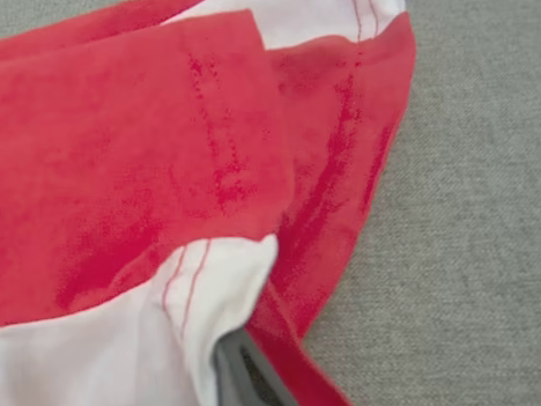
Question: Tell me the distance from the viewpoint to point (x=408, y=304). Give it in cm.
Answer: Roughly 15.1 cm from the viewpoint.

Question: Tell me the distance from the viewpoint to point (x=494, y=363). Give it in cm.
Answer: Roughly 14.2 cm from the viewpoint.

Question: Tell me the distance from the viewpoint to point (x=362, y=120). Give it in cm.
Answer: Roughly 18.4 cm from the viewpoint.

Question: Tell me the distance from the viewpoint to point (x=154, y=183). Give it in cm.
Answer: Roughly 14.1 cm from the viewpoint.

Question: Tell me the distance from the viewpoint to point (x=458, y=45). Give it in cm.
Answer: Roughly 21.6 cm from the viewpoint.

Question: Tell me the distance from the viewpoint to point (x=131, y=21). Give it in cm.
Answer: Roughly 20.5 cm from the viewpoint.

